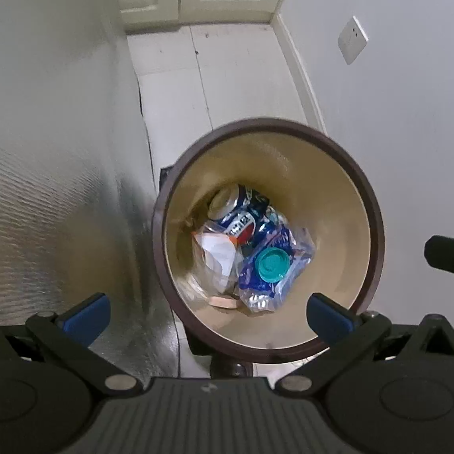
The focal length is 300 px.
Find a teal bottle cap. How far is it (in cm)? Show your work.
Position in the image: (272, 262)
Edge pixels: (264, 280), (279, 248)
Size in pixels = √((279 - 264)² + (280 - 248)²) = 35 px
Physical size ≈ 5.0 cm
Distance from the camera = focal length · physical size / size in pixels = 300 · 5.0 / 35 = 42.9 cm
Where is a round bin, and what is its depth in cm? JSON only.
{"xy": [312, 181], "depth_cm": 35.8}
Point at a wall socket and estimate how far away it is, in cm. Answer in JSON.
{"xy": [351, 41], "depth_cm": 54.0}
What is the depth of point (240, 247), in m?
0.45
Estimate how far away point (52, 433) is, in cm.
4.0
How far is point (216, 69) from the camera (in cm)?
84.7
